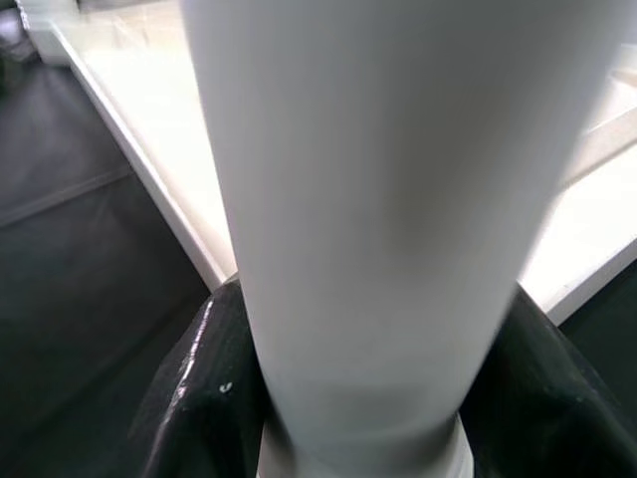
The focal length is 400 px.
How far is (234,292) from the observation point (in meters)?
0.068

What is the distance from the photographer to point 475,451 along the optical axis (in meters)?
0.063

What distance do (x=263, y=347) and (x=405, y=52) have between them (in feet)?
0.145

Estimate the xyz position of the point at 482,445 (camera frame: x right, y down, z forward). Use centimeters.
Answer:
(2.5, 3.3, 6.2)

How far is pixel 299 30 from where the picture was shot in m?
0.044

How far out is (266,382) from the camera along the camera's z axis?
6.4cm

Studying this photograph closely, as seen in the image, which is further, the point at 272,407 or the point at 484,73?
the point at 272,407

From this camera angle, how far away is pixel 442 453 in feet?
0.217

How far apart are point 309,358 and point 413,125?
34 millimetres

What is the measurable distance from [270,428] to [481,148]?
5.5 cm

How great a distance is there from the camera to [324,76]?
46 mm

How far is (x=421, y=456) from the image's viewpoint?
0.064m

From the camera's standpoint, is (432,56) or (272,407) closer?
(432,56)

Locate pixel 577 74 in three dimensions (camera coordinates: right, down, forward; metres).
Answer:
(0.031, -0.019, 0.048)

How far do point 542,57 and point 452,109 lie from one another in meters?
0.011

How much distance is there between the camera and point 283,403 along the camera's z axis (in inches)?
2.48

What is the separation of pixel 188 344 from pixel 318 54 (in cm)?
4.5

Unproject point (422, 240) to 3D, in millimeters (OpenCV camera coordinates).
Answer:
(14, 1, 55)

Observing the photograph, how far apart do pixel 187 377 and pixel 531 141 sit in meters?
0.056

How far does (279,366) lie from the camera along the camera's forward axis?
6.0 centimetres
